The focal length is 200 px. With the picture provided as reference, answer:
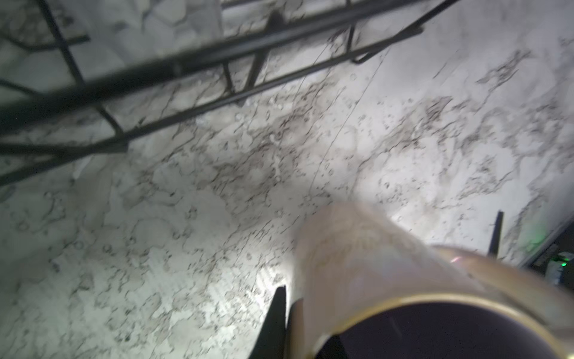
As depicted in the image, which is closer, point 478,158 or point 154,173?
point 154,173

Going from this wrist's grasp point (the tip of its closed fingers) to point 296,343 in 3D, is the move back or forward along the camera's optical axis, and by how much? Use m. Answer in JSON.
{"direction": "back", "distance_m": 0.029}

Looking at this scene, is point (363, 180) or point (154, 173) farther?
point (363, 180)

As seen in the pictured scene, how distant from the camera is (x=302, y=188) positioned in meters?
0.173

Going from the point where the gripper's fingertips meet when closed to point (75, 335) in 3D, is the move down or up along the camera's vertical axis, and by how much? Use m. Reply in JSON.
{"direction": "down", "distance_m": 0.043}

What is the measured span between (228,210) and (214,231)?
1.8 centimetres

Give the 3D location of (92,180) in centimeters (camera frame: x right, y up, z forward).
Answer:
(-13.6, 0.2, 13.4)

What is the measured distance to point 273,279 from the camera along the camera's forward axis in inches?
6.61

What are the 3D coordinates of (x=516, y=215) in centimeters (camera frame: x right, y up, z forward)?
(27.2, -3.5, 24.5)

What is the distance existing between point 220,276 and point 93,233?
8.9cm

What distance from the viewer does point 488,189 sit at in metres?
0.231

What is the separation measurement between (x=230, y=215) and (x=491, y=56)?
326mm

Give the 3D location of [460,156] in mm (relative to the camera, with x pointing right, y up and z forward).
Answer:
(180, 29, 219)

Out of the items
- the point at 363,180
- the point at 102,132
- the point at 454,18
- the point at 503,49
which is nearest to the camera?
the point at 102,132

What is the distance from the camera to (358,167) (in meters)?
0.187

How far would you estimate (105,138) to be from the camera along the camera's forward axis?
5.33 inches

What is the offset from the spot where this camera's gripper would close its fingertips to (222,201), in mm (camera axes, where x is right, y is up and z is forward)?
(-56, 38, 62)

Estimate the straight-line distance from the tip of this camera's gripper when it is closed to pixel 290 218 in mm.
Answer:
80

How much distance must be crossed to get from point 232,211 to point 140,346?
0.109 m

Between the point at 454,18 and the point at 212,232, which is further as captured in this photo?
the point at 454,18

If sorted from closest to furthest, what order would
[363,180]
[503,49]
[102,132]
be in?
[102,132] < [363,180] < [503,49]

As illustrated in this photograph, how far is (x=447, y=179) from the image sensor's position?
215 mm

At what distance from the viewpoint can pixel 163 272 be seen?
147 mm

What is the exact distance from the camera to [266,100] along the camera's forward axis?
0.163m

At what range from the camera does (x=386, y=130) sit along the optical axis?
0.194 metres

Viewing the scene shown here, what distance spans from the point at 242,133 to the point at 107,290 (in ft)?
0.457

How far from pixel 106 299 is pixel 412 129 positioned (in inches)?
11.22
